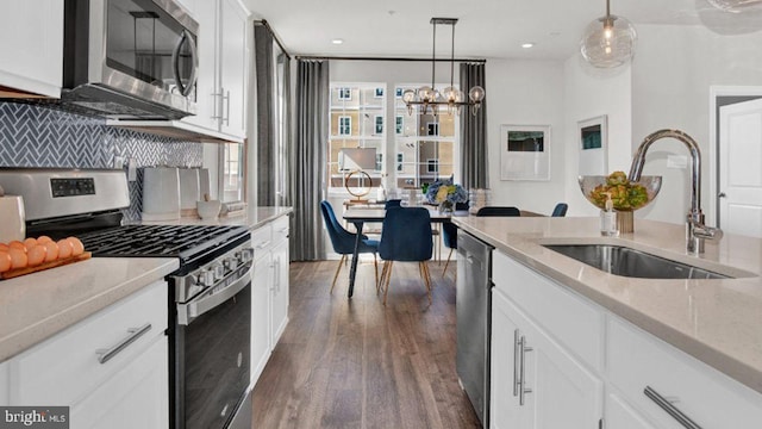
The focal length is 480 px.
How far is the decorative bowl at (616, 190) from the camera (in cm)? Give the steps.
Endpoints: (579, 185), (661, 185)
Actual size ≈ 32.6 cm
Size in the image = 661 − 579 = 82 px
Depth = focal length × actual size ÷ size in the image = 480 × 32.6 ÷ 82 = 190.8 cm
